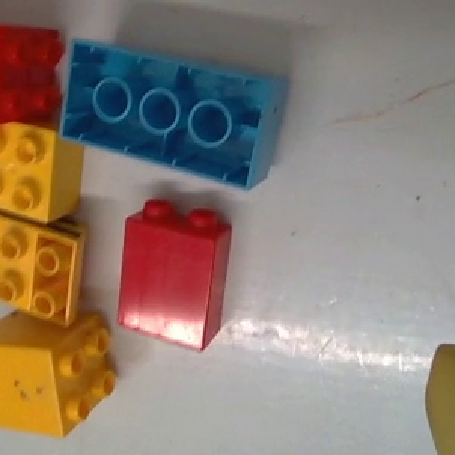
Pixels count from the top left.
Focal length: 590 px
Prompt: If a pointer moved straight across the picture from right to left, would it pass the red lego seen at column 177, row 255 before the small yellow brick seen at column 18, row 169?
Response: Yes.

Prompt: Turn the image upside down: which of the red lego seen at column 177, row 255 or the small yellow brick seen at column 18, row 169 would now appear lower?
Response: The small yellow brick.

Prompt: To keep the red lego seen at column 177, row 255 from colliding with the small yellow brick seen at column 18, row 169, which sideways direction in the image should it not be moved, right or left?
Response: Left.

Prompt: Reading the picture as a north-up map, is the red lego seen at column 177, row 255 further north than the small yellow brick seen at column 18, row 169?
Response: No.

